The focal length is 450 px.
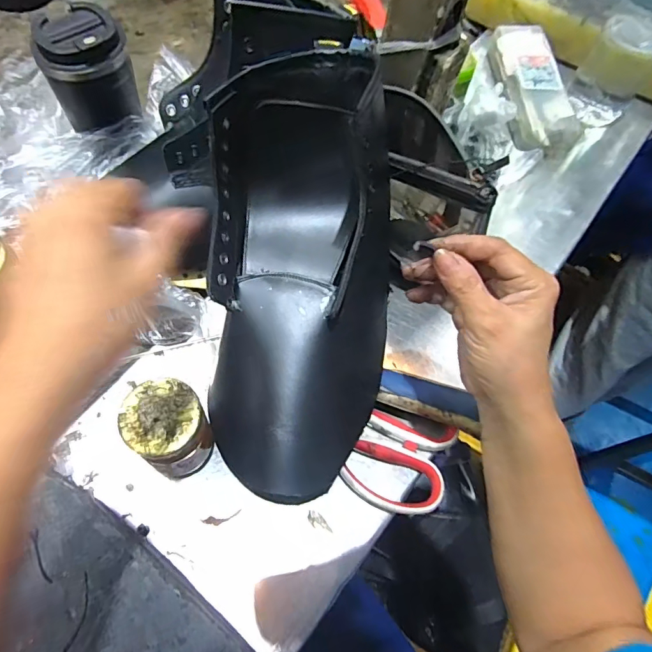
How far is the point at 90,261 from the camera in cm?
18.8

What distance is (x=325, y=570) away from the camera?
338 millimetres

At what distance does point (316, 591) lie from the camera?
331 millimetres

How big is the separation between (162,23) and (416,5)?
0.451m

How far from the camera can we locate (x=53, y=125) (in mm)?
478

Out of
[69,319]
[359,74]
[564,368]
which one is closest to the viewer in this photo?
[69,319]

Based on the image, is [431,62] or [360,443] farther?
[431,62]

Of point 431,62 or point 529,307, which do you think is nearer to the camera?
point 529,307

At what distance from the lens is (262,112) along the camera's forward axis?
0.345 metres

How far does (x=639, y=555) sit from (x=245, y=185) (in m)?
1.410

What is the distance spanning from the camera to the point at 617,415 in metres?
1.320

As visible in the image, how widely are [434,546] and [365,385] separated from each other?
0.425 m

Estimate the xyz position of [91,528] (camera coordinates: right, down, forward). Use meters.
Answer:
(-0.170, 0.147, 0.302)

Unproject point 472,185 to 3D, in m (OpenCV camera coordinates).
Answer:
(0.106, -0.102, 0.355)

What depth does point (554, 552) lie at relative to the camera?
0.297 m

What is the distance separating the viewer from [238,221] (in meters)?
0.353

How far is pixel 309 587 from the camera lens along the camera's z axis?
1.086ft

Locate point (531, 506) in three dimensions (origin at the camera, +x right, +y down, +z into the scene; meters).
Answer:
(0.132, 0.119, 0.299)

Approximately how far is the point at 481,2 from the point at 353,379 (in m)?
0.627

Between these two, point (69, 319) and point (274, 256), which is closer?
point (69, 319)

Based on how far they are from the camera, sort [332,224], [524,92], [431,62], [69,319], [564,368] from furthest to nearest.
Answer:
[564,368] → [524,92] → [431,62] → [332,224] → [69,319]

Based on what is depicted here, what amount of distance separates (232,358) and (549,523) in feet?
0.814

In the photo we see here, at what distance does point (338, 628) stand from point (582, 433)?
1055 mm
